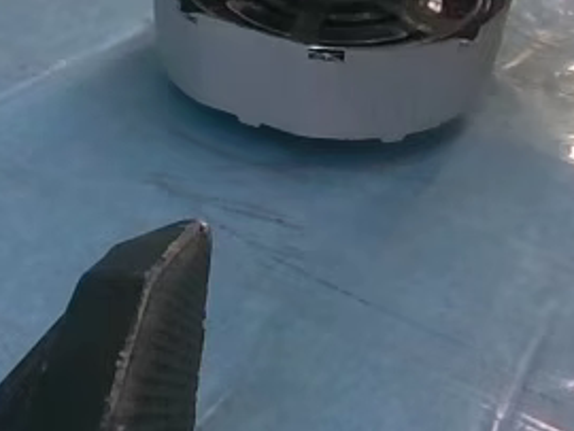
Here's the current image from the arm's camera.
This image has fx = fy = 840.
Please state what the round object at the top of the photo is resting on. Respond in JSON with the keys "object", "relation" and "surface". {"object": "round object", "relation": "on", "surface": "light blue surface"}
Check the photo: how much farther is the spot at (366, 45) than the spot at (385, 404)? 1.3 inches
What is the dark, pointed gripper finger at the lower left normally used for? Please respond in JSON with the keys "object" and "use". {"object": "gripper finger", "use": "grasping and holding objects"}
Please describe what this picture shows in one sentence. The picture shows a dark, pointed gripper finger in front of a round object with a white side and a dark, shiny top, which stands on a light blue surface with dark scuff marks.
